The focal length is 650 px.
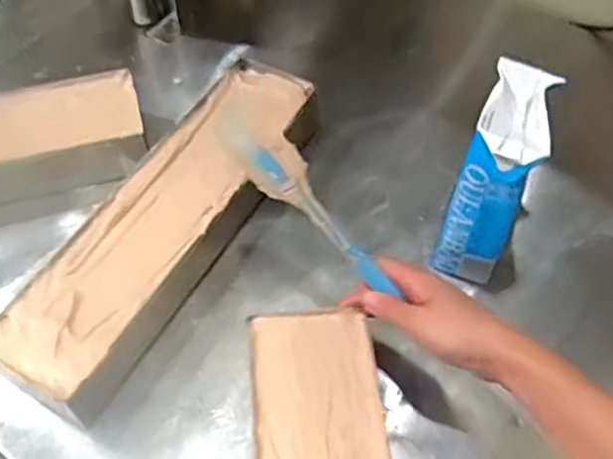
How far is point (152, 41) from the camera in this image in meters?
0.867

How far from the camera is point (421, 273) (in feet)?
1.634

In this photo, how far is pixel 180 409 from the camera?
559mm

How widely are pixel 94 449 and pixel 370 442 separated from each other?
0.231 meters

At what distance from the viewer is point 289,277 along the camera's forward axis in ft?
2.078

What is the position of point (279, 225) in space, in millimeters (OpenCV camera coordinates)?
(-28, -5, 679)

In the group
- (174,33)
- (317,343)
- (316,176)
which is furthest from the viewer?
(174,33)

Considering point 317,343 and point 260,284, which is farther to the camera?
point 260,284

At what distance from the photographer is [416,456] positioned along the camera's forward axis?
538 millimetres

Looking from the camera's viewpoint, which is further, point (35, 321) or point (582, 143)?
point (582, 143)

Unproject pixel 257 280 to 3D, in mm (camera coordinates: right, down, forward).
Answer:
(-47, 50, 638)

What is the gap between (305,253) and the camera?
0.646 meters

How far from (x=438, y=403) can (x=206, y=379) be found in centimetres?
20.7

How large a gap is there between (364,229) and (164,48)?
0.411 meters

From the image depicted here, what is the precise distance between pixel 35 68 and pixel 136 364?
46.5cm

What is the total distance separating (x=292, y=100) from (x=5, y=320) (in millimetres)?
351

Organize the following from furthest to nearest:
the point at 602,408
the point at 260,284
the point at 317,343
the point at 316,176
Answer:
the point at 316,176
the point at 260,284
the point at 317,343
the point at 602,408

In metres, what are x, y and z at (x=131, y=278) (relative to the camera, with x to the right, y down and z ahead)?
(-0.151, 0.042, 0.564)

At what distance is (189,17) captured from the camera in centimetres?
86.9

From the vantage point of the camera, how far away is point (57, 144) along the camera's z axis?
663 millimetres

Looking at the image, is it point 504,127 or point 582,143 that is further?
point 582,143

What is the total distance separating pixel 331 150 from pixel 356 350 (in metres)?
0.257

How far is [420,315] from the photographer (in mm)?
484
